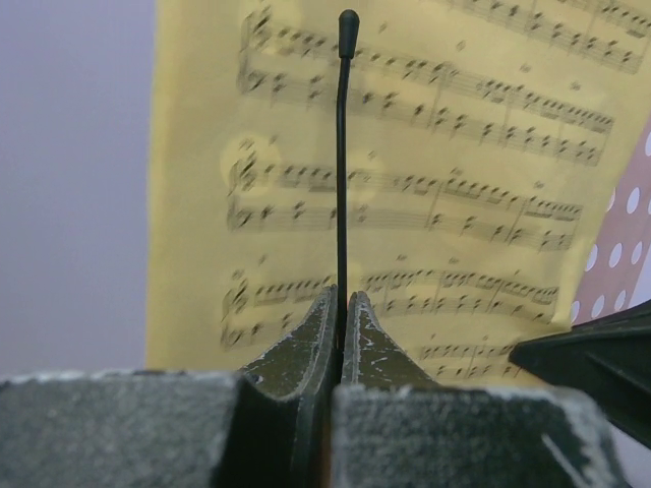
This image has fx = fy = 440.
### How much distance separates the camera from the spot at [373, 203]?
~17.5 cm

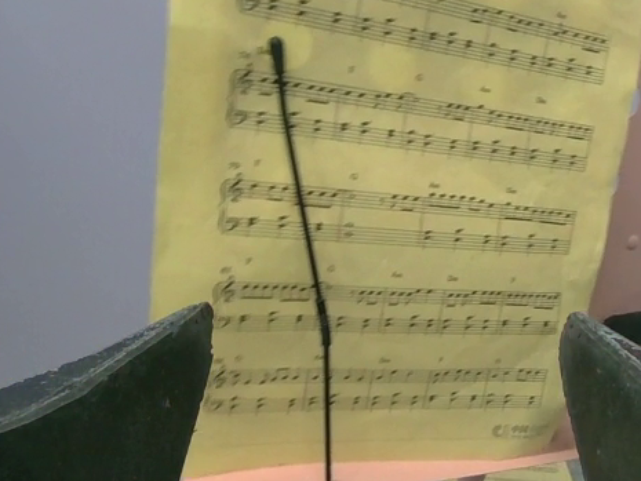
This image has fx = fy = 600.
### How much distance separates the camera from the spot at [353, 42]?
~23.5 cm

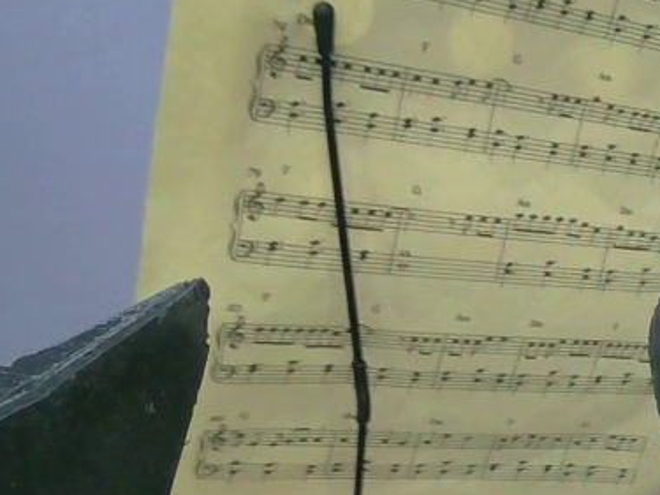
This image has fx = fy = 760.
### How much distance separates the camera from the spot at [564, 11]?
~21.4 cm

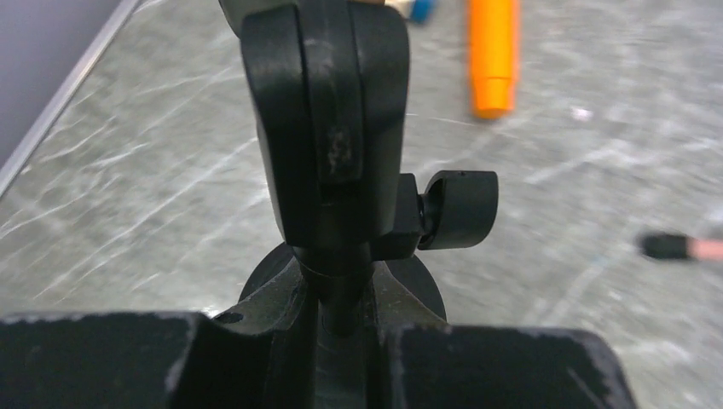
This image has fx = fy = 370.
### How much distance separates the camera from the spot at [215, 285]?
~24.5 cm

